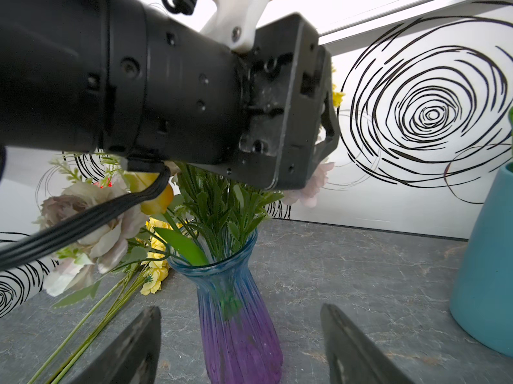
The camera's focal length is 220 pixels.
Horizontally, the vase at (489, 293) is offset from the gripper to the right.
Moving straight along its axis, the tool tip reaches the level of the vase at (489, 293) after 123 mm.
